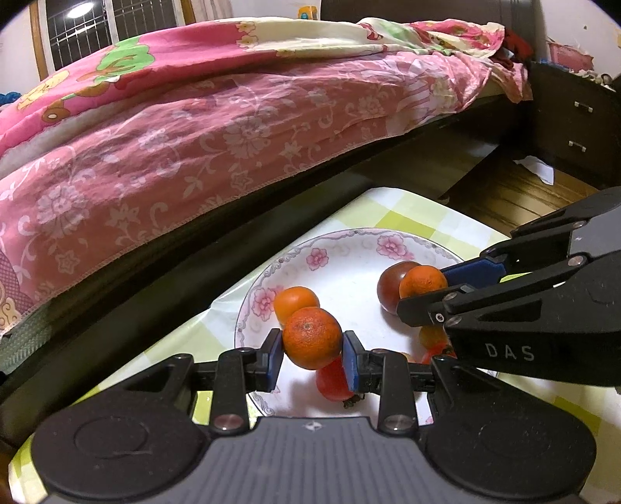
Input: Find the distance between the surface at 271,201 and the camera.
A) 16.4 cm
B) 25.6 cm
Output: B
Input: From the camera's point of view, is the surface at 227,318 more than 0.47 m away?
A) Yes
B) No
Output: B
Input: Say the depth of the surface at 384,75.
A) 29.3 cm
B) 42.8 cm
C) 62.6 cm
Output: A
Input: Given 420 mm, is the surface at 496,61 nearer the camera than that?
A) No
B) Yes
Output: A
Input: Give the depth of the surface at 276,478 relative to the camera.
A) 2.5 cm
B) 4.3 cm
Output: B
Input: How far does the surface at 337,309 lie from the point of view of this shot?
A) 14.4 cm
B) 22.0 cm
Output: B
